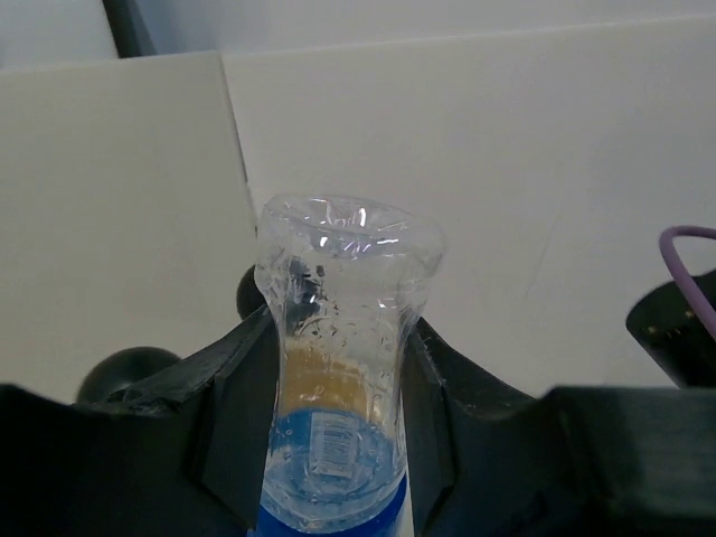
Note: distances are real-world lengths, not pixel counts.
What distance separates pixel 489,176 from pixel 640,20? Answer: about 0.222 m
Give the range difference of pixel 605,246 relative to pixel 681,31. Answer: about 0.128 m
Distance of pixel 101,46 from camera < 1 m? Answer yes or no. Answer: yes
Distance of pixel 336,347 from the lens? Answer: about 0.146 m
Pixel 489,176 and pixel 640,20: which of them is farther from the lens? Answer: pixel 489,176
Estimate the distance from the camera to pixel 524,66. Answer: about 0.511 m
Can you measure pixel 605,246 to pixel 101,46? Answer: about 0.687 m
What is the distance between pixel 524,66 and pixel 681,31, measured point to point? Answer: about 0.149 m
